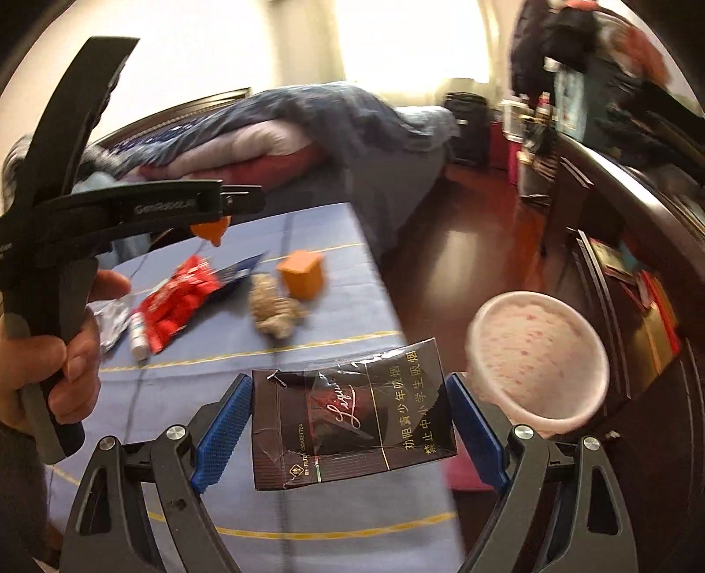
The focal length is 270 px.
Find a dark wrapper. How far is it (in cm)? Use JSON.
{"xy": [375, 414], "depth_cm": 10.2}
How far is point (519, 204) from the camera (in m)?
1.542
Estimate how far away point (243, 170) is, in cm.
54.6
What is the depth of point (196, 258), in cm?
30.3
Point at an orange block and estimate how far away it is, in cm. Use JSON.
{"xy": [302, 271], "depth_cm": 25.7}
